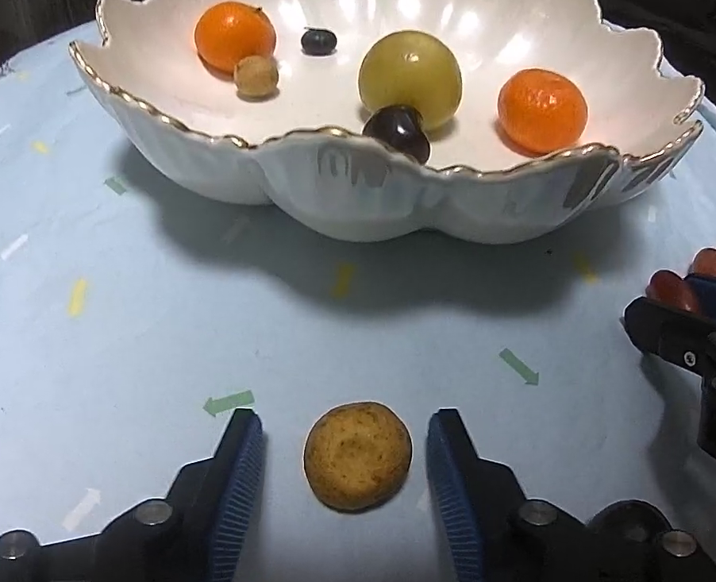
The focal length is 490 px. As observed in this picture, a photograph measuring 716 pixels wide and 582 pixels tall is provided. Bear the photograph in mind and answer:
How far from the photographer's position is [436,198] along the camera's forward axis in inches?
4.82

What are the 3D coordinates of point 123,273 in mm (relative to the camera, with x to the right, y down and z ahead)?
(-85, -7, 163)

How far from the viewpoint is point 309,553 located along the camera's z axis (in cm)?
11.0

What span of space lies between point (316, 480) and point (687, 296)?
15.1 cm

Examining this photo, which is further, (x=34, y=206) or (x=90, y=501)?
(x=34, y=206)

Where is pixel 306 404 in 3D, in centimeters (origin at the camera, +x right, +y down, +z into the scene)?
(-1.5, 3.3, 13.8)

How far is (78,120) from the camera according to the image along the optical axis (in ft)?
0.745

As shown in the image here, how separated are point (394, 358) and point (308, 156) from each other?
0.229 ft

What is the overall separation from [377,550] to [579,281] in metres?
0.125

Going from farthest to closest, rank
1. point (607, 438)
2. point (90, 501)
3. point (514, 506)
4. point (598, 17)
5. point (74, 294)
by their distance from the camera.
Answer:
point (598, 17)
point (74, 294)
point (607, 438)
point (90, 501)
point (514, 506)

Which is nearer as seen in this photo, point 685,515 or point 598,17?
point 685,515

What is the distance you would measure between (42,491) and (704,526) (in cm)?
20.1

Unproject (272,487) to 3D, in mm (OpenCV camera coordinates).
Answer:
(-22, 52, 121)

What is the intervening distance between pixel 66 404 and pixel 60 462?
0.064ft

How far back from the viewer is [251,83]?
0.223 m

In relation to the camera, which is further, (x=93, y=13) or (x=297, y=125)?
(x=93, y=13)

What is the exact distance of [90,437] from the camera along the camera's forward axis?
0.403 feet

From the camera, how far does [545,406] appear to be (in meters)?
0.141

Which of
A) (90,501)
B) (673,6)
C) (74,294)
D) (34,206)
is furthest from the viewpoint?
(673,6)

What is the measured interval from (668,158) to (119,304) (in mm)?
191

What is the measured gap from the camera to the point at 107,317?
0.493ft

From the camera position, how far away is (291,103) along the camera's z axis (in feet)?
0.763

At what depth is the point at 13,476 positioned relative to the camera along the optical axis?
11.0 centimetres
